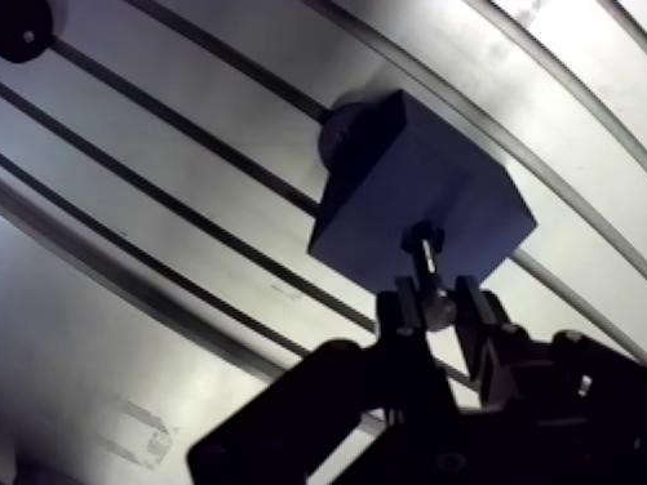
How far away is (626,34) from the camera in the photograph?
0.706ft

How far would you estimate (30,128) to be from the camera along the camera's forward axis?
28.3cm

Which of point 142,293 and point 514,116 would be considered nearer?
point 514,116

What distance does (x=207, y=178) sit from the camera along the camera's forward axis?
289mm

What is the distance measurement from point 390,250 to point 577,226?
14.0cm

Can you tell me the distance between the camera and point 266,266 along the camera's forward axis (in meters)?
0.318

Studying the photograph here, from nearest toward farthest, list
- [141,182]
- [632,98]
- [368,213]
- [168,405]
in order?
[368,213]
[632,98]
[141,182]
[168,405]

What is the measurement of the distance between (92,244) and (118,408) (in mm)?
159

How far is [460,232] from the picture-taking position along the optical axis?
20.9 centimetres

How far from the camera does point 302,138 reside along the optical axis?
271 mm

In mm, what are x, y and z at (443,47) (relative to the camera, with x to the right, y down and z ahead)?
(61, -101, 236)

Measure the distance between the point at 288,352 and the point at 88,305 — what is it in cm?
15.3

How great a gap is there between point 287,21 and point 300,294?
17.1 centimetres

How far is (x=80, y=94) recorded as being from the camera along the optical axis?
10.58 inches

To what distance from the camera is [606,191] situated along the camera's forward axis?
0.262 metres

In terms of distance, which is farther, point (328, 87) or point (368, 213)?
point (328, 87)

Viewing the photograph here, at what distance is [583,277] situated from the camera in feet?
0.959

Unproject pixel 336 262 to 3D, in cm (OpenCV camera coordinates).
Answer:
(0.6, 0.9, 22.4)

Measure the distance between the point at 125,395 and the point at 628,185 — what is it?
40.7 cm

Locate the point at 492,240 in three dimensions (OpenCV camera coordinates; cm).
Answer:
(7.4, -0.1, 20.9)

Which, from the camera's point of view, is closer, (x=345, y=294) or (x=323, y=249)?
(x=323, y=249)

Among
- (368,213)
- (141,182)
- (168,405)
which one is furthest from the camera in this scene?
(168,405)
